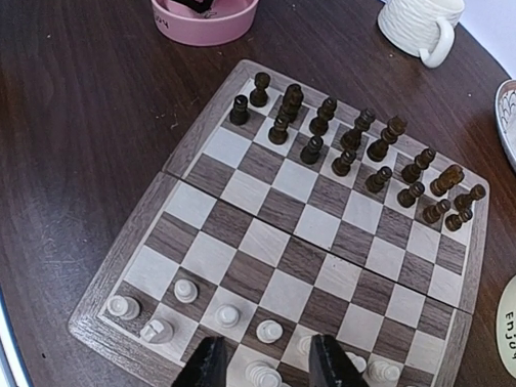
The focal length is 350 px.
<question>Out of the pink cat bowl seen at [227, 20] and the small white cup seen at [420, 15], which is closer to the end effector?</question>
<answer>The pink cat bowl</answer>
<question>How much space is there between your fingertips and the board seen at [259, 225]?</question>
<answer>Roughly 16.4 cm</answer>
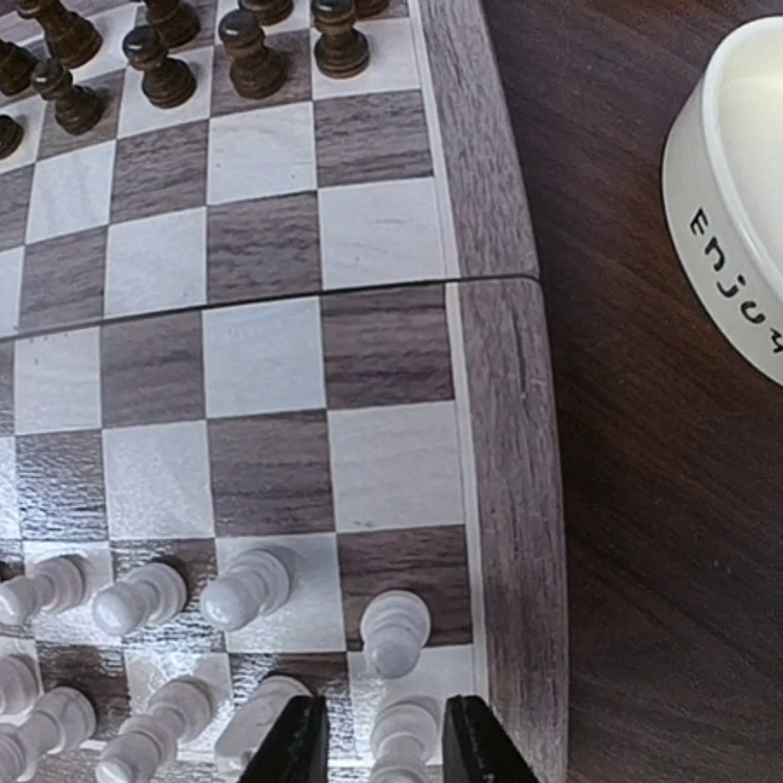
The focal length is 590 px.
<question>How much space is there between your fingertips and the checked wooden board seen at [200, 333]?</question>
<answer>Roughly 10.2 cm</answer>
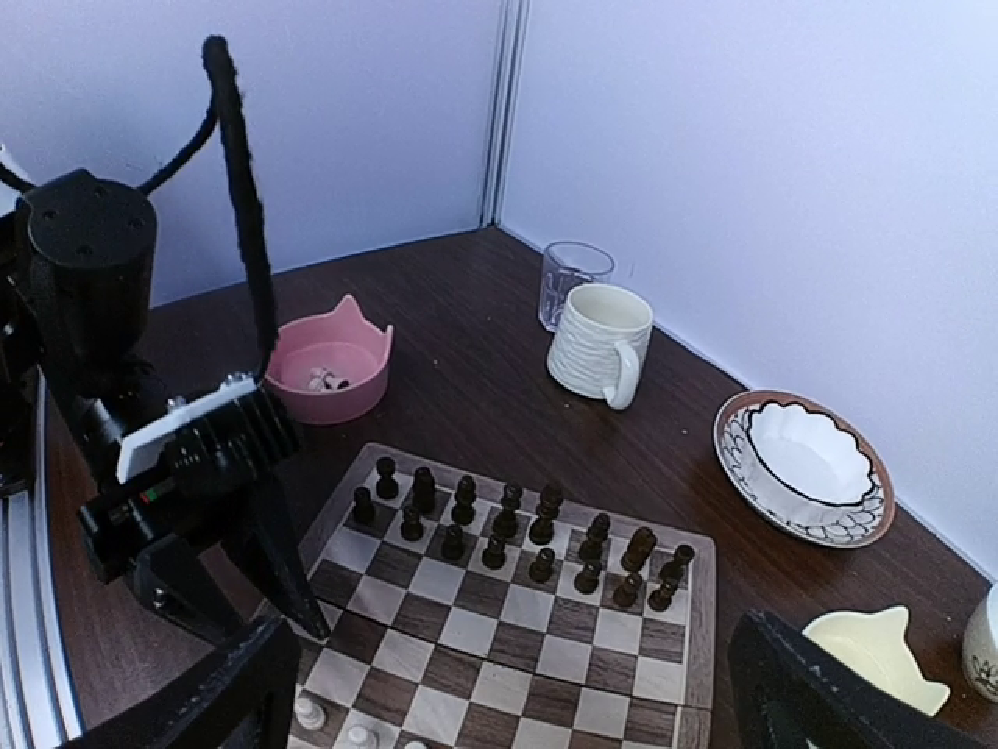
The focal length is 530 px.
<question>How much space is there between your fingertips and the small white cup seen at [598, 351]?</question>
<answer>Roughly 42.6 cm</answer>
